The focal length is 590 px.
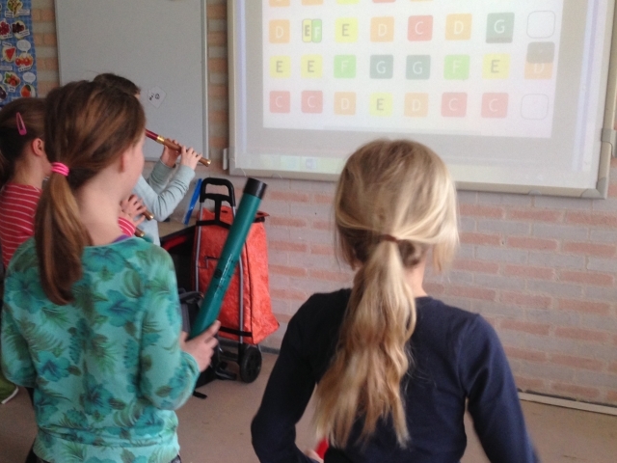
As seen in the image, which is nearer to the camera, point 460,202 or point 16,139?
point 16,139

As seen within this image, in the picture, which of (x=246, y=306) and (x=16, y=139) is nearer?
(x=16, y=139)

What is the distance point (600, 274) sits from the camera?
2.50 meters

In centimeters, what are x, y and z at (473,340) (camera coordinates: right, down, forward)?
(24, 16, 87)

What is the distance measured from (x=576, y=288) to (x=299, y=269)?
1273 mm

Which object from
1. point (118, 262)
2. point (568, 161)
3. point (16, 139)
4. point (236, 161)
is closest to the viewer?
point (118, 262)

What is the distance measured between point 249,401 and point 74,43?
2.08 meters

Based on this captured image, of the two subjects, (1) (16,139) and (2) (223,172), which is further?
(2) (223,172)

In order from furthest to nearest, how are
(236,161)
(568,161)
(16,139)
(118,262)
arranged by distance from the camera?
(236,161) > (568,161) > (16,139) > (118,262)

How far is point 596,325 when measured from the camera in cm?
255

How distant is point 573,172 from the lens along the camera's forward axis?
2428 mm

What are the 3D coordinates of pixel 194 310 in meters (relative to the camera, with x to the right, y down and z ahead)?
(-0.50, 0.34, 2.57)

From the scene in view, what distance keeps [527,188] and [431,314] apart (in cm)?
178

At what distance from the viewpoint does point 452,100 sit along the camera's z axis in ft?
8.32

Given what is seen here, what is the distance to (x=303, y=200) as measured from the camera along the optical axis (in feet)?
9.52

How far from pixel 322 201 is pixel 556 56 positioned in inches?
46.4

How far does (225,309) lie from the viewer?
110 inches

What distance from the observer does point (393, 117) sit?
2.65 m

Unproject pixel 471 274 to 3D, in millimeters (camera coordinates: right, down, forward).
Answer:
(734, 193, 2678)

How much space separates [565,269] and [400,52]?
1.17 meters

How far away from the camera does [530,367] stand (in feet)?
8.82

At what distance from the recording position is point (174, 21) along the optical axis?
9.59 ft

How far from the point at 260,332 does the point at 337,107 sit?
43.5 inches
